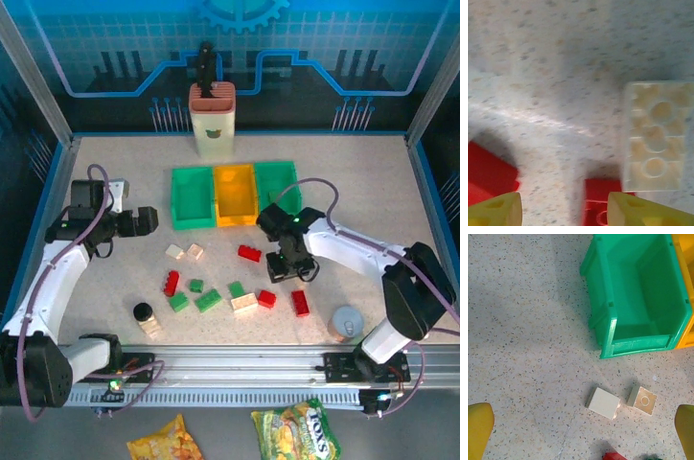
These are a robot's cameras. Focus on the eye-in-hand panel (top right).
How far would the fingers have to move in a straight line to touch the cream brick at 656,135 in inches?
2.4
